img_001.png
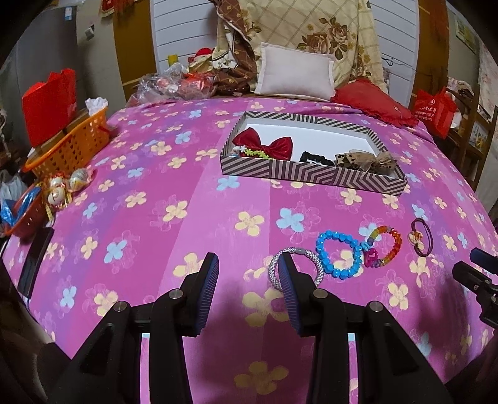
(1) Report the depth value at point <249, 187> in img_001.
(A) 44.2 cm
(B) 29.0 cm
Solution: B
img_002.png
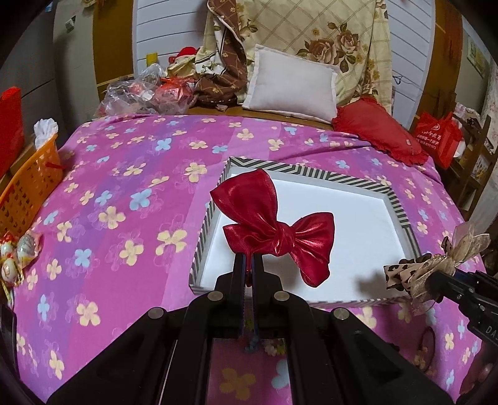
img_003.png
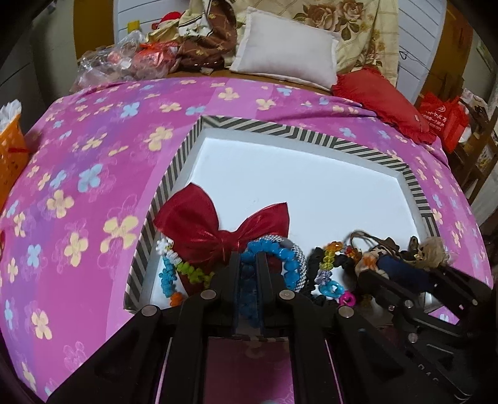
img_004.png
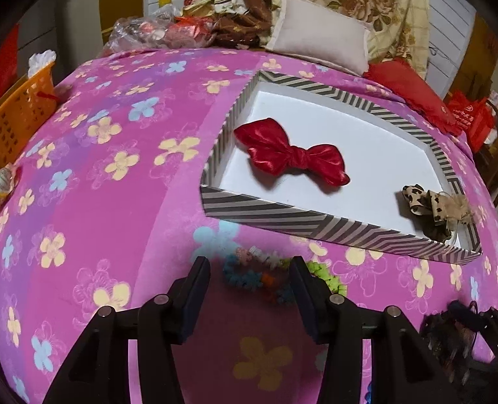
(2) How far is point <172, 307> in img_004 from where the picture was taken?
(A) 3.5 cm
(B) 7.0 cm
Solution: B
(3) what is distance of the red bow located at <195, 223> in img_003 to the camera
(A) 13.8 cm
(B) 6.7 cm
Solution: A
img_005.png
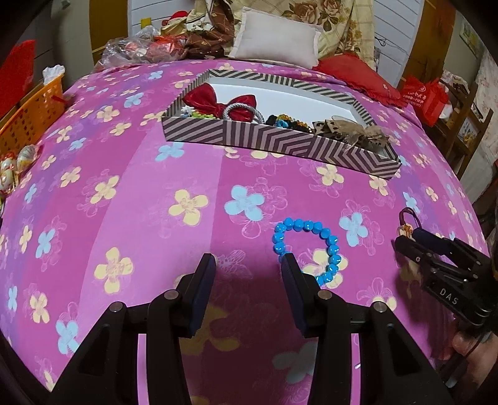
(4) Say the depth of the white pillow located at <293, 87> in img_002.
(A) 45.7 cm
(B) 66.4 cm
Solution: B
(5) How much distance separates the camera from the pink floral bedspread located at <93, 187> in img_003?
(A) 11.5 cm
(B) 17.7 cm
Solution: B
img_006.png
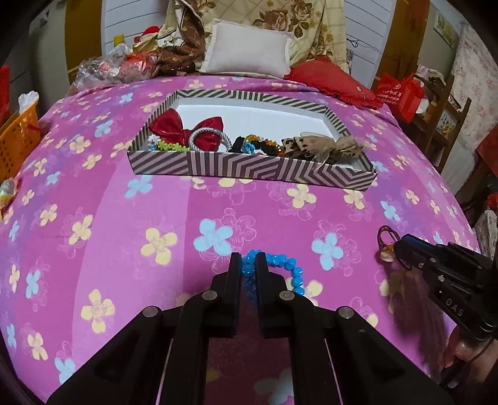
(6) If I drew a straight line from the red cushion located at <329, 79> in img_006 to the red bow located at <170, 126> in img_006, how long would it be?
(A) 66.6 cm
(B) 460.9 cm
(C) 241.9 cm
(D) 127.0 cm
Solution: A
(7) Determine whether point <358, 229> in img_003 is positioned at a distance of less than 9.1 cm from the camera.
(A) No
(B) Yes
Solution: A
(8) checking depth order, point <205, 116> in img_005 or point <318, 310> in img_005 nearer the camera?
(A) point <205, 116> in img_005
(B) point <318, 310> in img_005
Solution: B
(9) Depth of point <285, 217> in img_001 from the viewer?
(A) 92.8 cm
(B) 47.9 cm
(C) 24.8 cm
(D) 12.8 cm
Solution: C
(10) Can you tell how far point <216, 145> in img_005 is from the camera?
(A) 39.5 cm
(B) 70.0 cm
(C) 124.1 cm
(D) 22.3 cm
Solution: D
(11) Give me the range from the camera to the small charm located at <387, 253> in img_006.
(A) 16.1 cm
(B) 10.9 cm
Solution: A
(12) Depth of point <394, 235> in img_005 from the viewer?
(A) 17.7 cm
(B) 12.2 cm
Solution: A
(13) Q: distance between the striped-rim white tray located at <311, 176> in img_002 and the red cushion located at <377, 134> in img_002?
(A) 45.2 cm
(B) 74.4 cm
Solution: A
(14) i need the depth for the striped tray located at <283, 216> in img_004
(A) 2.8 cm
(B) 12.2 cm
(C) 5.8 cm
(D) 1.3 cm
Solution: B
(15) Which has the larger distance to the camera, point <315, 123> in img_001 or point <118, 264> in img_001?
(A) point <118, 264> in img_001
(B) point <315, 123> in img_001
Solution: B
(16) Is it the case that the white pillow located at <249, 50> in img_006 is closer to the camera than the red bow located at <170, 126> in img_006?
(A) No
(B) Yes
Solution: A
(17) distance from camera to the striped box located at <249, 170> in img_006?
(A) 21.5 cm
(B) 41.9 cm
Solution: A
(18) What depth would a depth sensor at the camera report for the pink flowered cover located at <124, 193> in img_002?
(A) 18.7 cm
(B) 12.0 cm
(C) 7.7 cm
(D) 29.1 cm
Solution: D
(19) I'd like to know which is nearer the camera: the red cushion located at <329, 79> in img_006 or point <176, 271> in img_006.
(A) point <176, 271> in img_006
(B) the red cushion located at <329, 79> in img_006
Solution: A
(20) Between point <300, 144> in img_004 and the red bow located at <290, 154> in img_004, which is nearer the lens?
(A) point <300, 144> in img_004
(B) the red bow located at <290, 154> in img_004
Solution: B
